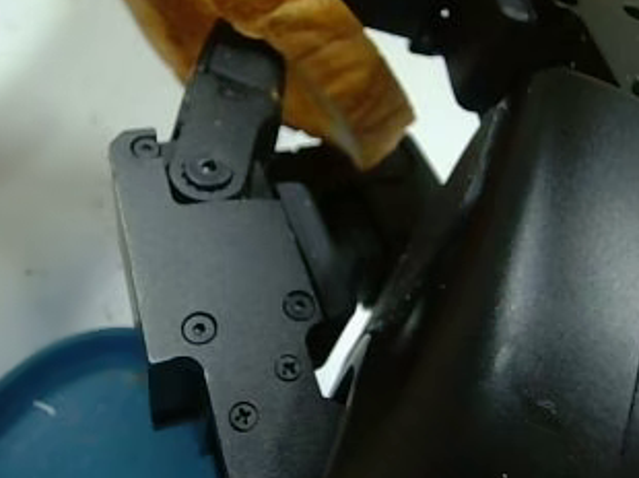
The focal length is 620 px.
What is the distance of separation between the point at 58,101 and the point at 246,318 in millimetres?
184

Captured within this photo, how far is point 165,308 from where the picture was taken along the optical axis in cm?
7.4

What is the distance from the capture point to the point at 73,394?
7.04 inches

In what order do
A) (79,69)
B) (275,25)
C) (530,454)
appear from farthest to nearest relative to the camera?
1. (79,69)
2. (275,25)
3. (530,454)

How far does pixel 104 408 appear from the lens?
0.590ft

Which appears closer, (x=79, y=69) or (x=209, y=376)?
(x=209, y=376)

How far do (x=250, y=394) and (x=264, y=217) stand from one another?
0.90 inches

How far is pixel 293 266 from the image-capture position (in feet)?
0.260

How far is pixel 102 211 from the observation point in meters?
0.213

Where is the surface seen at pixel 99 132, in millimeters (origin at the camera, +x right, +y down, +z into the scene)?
(-79, -38, 227)

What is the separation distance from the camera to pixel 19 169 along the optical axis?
0.688 feet

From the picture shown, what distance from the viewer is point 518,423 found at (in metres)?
0.055

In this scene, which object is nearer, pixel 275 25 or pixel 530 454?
pixel 530 454

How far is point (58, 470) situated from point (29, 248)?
2.72 inches

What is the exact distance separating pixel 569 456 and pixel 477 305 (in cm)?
1.5

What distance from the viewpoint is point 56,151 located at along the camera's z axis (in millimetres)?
218

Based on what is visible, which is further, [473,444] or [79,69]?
[79,69]

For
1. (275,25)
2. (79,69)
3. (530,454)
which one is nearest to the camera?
(530,454)

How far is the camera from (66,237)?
20.5cm

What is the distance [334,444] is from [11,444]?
0.134m

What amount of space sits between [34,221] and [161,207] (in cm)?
14.3

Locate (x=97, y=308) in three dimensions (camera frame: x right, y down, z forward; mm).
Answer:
(-69, 21, 197)

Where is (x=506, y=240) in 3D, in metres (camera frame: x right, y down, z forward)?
(0.019, 0.000, 0.063)
